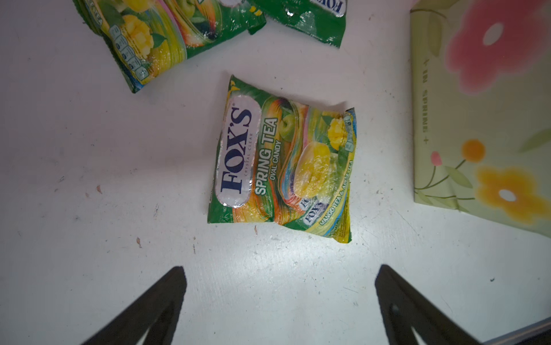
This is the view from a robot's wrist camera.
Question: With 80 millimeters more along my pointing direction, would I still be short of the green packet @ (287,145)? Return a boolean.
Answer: true

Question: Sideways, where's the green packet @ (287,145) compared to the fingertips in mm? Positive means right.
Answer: +12

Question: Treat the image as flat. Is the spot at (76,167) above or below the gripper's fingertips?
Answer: above

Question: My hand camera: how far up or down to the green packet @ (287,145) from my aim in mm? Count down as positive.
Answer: -27

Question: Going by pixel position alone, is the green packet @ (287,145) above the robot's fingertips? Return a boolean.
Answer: true

